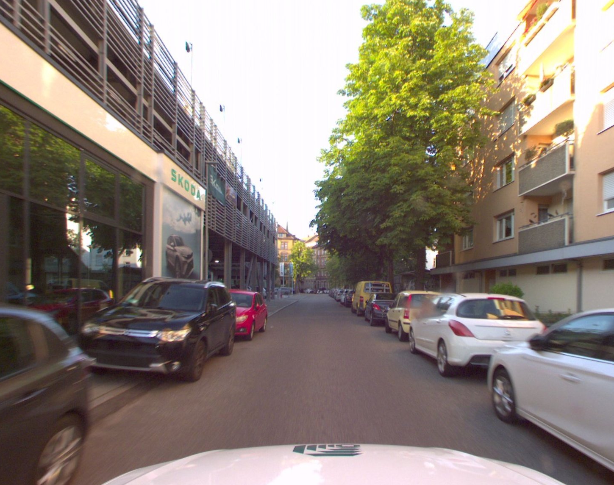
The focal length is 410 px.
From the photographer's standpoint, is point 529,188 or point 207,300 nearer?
point 207,300

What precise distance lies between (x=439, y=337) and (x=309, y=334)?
21.1ft

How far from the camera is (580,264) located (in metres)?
14.5

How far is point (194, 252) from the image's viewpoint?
1770cm

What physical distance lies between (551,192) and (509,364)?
54.7ft

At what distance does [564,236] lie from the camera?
15.1 metres

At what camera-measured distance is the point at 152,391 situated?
6.01 metres

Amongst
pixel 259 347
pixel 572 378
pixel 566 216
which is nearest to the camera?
pixel 572 378

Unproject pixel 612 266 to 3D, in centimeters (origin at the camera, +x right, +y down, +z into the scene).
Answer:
(1011, 77, 1317)

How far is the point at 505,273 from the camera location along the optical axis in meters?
21.0

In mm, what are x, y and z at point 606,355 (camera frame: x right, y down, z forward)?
(2424, 896, 3151)

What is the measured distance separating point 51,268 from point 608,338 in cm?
3515

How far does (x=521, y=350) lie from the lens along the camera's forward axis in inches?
170

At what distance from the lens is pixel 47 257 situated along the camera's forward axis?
102 ft

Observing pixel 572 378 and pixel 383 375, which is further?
pixel 383 375

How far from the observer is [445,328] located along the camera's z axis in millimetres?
6957

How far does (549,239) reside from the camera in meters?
16.1

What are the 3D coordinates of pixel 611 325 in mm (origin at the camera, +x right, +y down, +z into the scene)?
(2516, 670, 3240)

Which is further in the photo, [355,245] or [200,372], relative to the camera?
[355,245]

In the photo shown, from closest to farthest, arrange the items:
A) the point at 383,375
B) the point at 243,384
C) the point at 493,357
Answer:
the point at 493,357 → the point at 243,384 → the point at 383,375

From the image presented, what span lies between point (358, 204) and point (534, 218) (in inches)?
341

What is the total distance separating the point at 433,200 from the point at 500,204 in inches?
252

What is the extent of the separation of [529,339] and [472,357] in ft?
8.66
